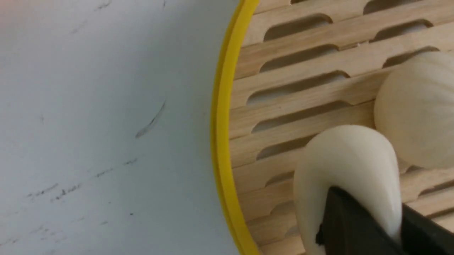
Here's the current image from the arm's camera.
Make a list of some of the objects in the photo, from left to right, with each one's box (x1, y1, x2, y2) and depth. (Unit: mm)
- round wooden steamer basket: [228, 0, 454, 255]; 165 mm
- cream dough ball: [374, 52, 454, 168]; 139 mm

